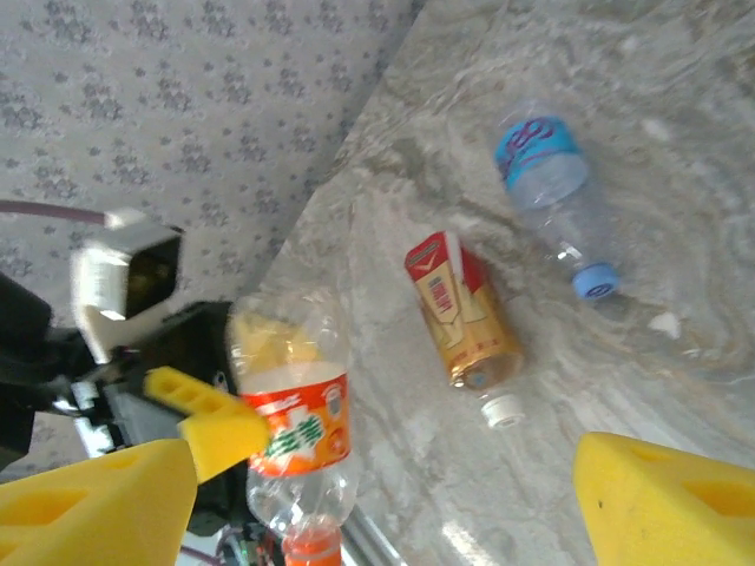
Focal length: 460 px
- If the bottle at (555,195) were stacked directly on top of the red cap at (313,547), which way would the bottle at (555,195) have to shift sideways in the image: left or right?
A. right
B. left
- B
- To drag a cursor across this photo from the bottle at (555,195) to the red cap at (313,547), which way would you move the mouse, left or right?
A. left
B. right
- A
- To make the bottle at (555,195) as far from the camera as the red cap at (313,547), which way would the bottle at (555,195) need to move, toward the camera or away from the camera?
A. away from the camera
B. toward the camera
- B
